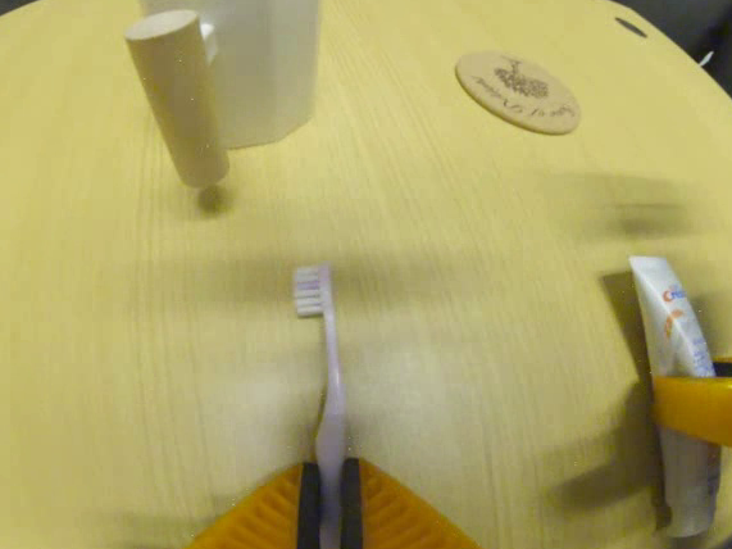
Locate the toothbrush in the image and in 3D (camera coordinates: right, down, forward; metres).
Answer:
(332, 425), at (-0.012, 0.064, 0.144)

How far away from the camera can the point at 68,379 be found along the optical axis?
14.6 cm

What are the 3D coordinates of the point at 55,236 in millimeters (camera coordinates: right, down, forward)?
(-164, -27, 173)

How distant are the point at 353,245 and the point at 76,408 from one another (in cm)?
15.6

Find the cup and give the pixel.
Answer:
(249, 42)

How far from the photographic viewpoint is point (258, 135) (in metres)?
0.197

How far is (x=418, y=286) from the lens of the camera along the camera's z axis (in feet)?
0.612

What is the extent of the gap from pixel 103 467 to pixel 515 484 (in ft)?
0.606

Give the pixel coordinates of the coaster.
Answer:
[518, 90]

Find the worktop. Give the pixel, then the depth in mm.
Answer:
[12, 344], 146 mm

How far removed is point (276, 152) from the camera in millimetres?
206

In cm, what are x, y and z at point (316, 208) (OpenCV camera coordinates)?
(-2.4, -3.7, 19.5)

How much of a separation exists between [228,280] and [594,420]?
19.3 cm

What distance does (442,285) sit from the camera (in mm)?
189

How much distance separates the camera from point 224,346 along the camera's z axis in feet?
0.536

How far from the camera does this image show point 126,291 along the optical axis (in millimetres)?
167

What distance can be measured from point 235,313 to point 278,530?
10.7 cm

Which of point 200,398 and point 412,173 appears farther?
point 412,173

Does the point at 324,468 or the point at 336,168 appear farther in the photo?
the point at 336,168

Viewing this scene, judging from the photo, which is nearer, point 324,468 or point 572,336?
point 324,468

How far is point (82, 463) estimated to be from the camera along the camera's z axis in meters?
0.131
